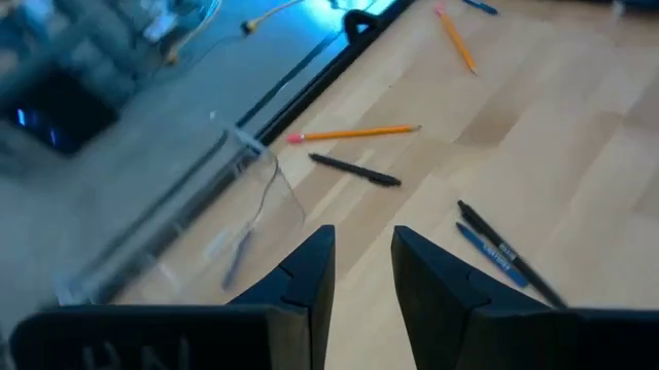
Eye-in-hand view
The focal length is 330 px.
Q: To set a sponge in the opposite half of the image from the black pen at pixel column 470, row 216, should the robot put it in the right or left half?
A: Left
Q: To get closer to the orange pencil at pixel column 296, row 138, which way should the gripper slide sideways in the camera's view, left or right?
A: Left
Q: Does the black pen at pixel column 470, row 216 appear somewhere other than right of the photo's centre?
A: No
Q: If the photo is revealed on screen with an upward wipe, which of the black pen at pixel column 470, row 216 or the orange pencil at pixel column 296, row 138 shows up first?
A: The black pen
Q: To drag a selection box from the center of the orange pencil at pixel column 296, row 138 to the center of the black pen at pixel column 470, row 216 in top-origin pixel coordinates, would the y displacement be positive or negative?
A: Positive
